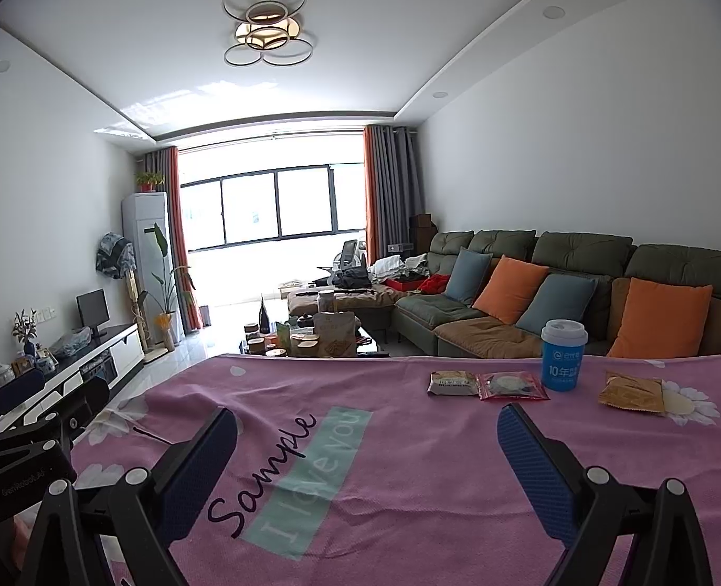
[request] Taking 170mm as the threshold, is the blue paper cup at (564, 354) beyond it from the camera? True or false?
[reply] true
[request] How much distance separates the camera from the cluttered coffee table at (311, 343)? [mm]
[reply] 1136mm.
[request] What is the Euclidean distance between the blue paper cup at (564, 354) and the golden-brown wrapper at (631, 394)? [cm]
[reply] Roughly 9.9cm.
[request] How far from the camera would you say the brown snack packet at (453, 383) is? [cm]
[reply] Approximately 34.5cm.
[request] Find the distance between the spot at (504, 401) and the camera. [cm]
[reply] Maybe 31.3cm.
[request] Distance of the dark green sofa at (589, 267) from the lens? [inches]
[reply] Estimated at 53.1in.
